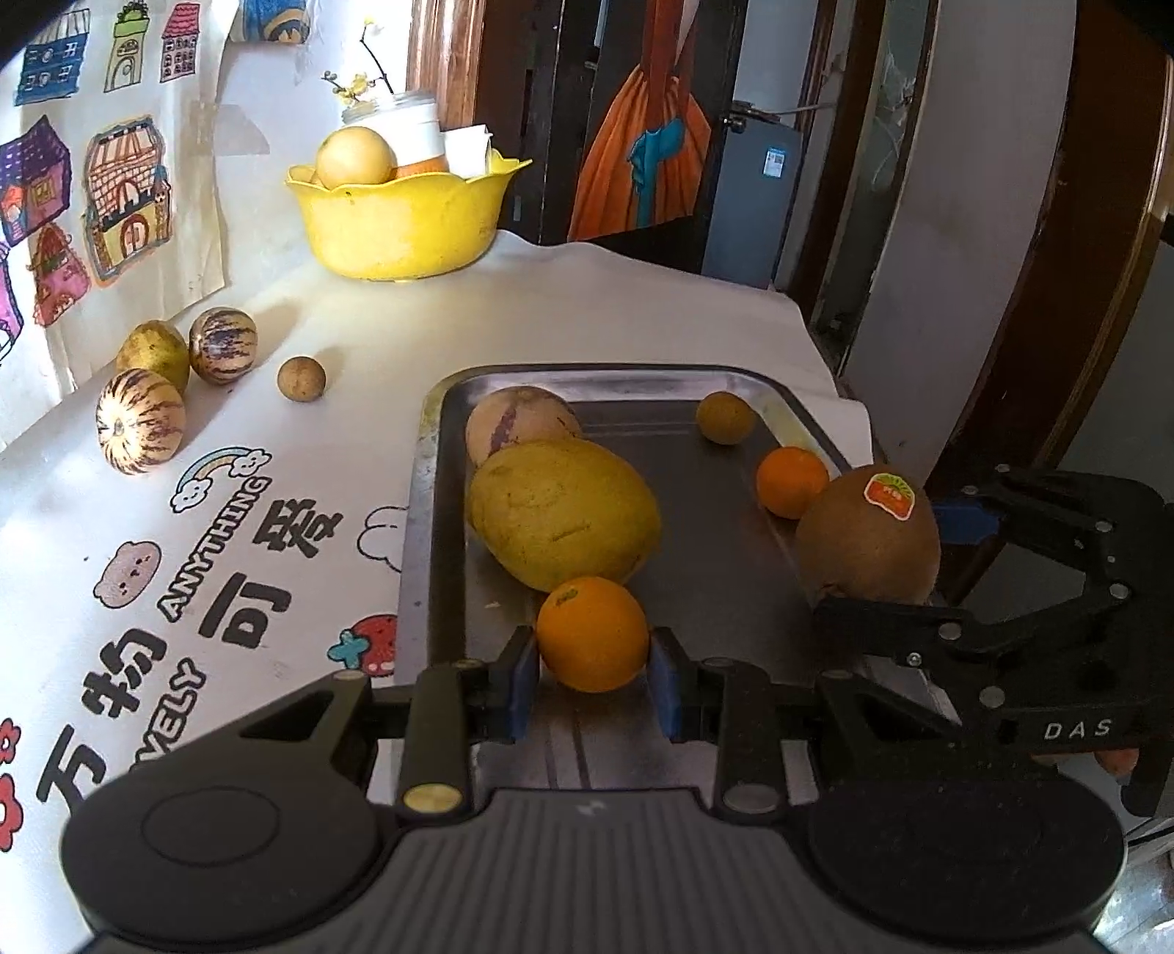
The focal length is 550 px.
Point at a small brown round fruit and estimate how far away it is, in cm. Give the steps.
Pixel: (725, 417)
Edge pixels: (704, 398), (745, 439)
Span in pixels = sqrt((745 - 704)^2 + (439 - 398)^2) = 58 px
Real span ≈ 2.9 cm
Distance from the camera = focal length * real span / span in pixels = 550 * 2.9 / 58 = 27.5 cm
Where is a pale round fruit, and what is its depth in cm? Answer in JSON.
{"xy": [354, 156], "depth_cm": 29.4}
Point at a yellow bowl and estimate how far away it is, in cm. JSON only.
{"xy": [404, 221], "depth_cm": 34.8}
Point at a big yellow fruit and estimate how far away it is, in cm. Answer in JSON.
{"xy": [562, 514], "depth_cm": 16.6}
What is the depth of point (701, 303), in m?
0.45
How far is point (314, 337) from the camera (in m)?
0.33
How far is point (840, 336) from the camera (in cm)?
210.1
